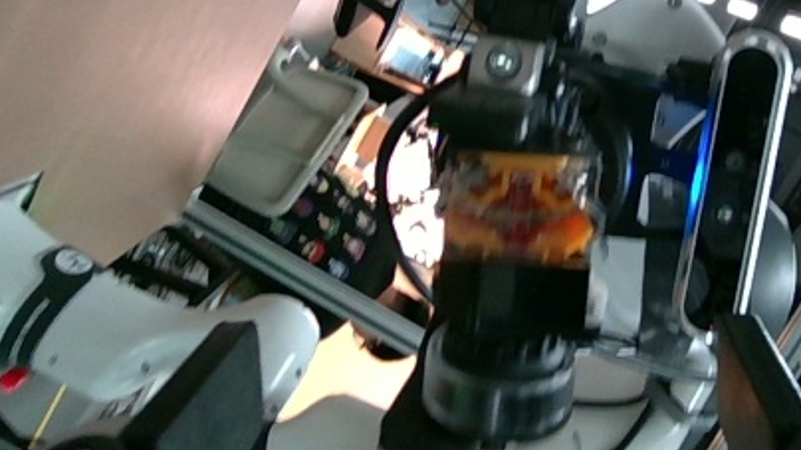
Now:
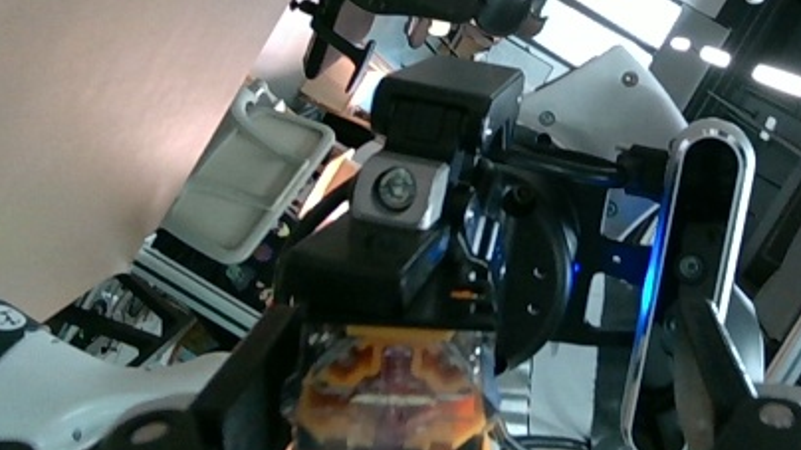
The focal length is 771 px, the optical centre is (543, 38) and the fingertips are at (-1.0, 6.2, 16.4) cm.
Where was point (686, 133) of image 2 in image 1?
[729, 44]
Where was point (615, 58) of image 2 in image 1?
out of view
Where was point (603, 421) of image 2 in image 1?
[650, 319]
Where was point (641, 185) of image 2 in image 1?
[688, 93]
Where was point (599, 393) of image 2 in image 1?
[646, 293]
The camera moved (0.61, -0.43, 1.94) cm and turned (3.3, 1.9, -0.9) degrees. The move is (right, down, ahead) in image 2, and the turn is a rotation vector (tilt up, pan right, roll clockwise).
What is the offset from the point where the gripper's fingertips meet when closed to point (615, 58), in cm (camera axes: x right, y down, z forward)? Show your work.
Same point in image 1: out of view, so can't triangulate
Depth by eye: about 27.7 cm
Right of the camera = (x - centre x) * depth / focal length = (615 - 543) * 27.7 / 771 = 2.6 cm
Down from the camera = (y - centre y) * depth / focal length = (58 - 38) * 27.7 / 771 = 0.7 cm
From the fingertips = (right, down, depth) - fingertips = (2.6, 0.7, 27.7) - (-1.0, 6.2, 16.4) = (3.6, -5.5, 11.3) cm
Would the fingertips close on that exact spot? no
